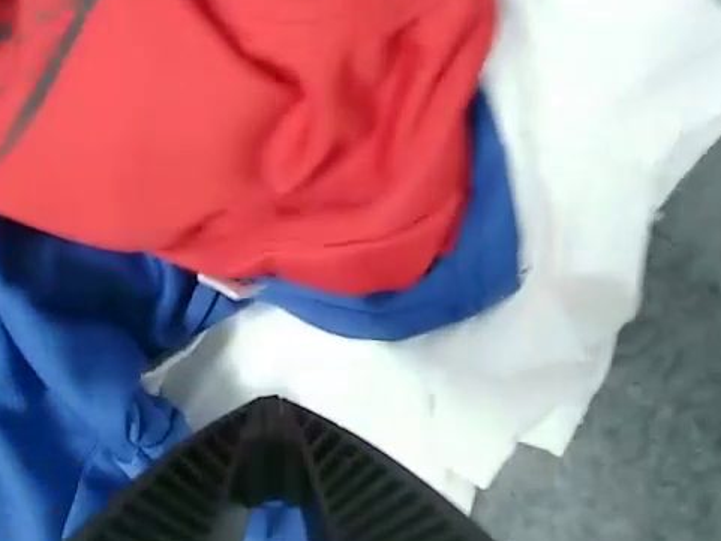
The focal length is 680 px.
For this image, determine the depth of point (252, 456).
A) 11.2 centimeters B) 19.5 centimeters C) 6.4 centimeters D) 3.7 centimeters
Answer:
A
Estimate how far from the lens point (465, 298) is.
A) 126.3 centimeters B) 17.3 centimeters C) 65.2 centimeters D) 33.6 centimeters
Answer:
B
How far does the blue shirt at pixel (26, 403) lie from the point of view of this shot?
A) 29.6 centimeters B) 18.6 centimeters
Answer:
B
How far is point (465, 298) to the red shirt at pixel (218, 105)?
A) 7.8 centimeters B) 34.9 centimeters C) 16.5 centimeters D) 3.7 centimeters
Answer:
A
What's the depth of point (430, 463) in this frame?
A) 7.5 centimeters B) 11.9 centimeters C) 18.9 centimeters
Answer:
C
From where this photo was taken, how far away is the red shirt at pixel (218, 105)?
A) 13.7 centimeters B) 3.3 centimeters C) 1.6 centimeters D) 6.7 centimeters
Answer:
A
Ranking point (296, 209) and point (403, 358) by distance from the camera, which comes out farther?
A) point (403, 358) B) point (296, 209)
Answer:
A
